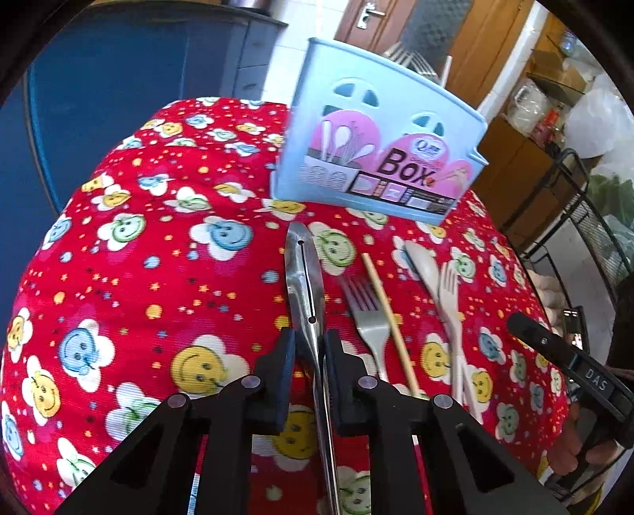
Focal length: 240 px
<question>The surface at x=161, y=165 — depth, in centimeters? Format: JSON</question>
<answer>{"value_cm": 19.1}</answer>
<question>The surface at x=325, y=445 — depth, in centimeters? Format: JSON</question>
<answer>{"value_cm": 9.2}</answer>
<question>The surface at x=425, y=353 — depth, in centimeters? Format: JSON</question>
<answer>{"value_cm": 14.7}</answer>
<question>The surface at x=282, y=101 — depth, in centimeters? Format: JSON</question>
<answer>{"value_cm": 114.8}</answer>
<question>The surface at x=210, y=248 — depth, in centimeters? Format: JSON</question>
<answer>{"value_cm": 14.0}</answer>
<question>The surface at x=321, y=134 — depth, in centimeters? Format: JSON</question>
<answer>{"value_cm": 15.3}</answer>
